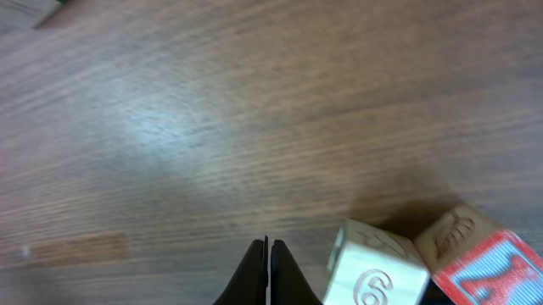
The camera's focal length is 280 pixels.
Q1. What distance separates pixel (210, 149) from the camera? (in meters)
A1. 0.146

Q2. Estimate depth: pixel (495, 107). (in meters)
A2. 0.111

Q3. How far back from the lens is pixel (133, 141)? (in meters)
A3. 0.159

Q4. distance from camera to pixel (502, 80)? (in meters)
A4. 0.110

Q5. how far away is pixel (210, 149) from pixel (495, 107)
(in meters)
A5. 0.129

Q6. Which one is closer up, pixel (215, 114) or pixel (517, 278)?
A6. pixel (517, 278)

Q7. How far away does pixel (295, 105) sit from the point where this was shot? (in meters)
A7. 0.133

